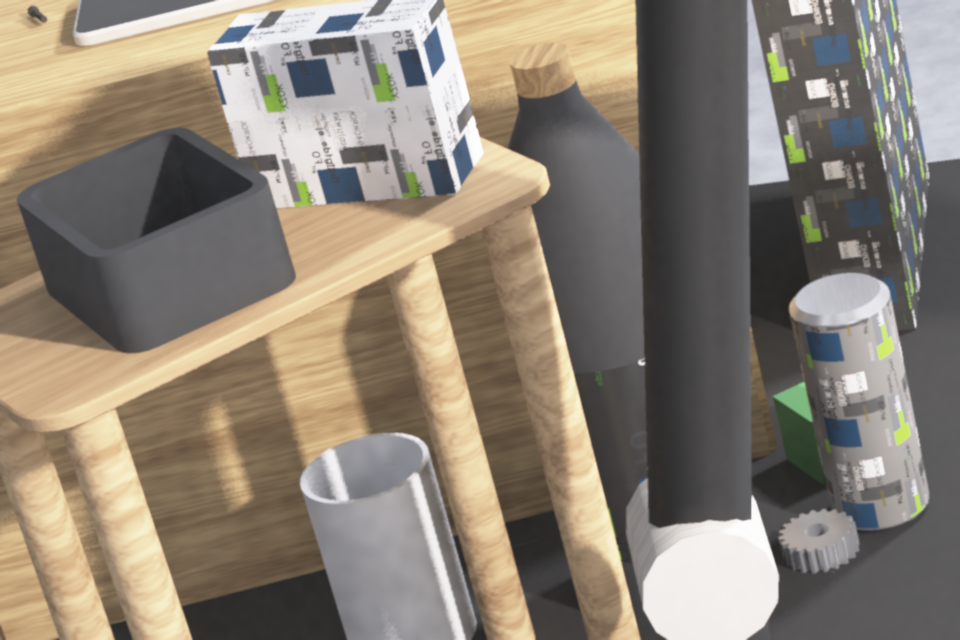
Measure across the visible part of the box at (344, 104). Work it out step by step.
True span ≈ 11.1 cm
Opposite edges: (226, 117), (466, 91)
Span in the image = sqrt((466 - 226)^2 + (117 - 91)^2) = 241 px
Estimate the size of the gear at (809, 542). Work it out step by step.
True span ≈ 4.1 cm
Opposite edges: (781, 549), (856, 533)
Span in the image = sqrt((856 - 781)^2 + (549 - 533)^2) = 77 px
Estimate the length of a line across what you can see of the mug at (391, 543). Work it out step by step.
True span ≈ 6.8 cm
Opposite edges: (324, 563), (449, 528)
Span in the image = sqrt((449 - 324)^2 + (563 - 528)^2) = 130 px
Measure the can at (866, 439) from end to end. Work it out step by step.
True span ≈ 14.0 cm
Opposite edges: (834, 275), (885, 530)
Span in the image = sqrt((885 - 834)^2 + (530 - 275)^2) = 260 px
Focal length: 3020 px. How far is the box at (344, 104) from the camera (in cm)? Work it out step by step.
Depth = focal length * true span / span in the image = 3020 * 11.1 / 241 = 139.1 cm
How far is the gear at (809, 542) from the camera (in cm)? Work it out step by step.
Depth = focal length * true span / span in the image = 3020 * 4.1 / 77 = 160.8 cm
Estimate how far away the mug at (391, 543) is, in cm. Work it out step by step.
Depth = focal length * true span / span in the image = 3020 * 6.8 / 130 = 158.0 cm
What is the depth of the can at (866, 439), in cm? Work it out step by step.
Depth = focal length * true span / span in the image = 3020 * 14.0 / 260 = 162.6 cm
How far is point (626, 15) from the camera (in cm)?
159.2
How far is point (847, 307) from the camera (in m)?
1.561
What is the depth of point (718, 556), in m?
1.296
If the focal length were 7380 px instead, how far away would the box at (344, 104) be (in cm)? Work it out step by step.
Depth = focal length * true span / span in the image = 7380 * 11.1 / 241 = 339.9 cm
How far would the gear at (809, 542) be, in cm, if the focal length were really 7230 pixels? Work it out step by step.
Depth = focal length * true span / span in the image = 7230 * 4.1 / 77 = 385.0 cm
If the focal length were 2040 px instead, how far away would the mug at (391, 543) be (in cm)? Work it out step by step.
Depth = focal length * true span / span in the image = 2040 * 6.8 / 130 = 106.7 cm
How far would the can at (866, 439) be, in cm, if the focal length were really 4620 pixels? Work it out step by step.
Depth = focal length * true span / span in the image = 4620 * 14.0 / 260 = 248.8 cm
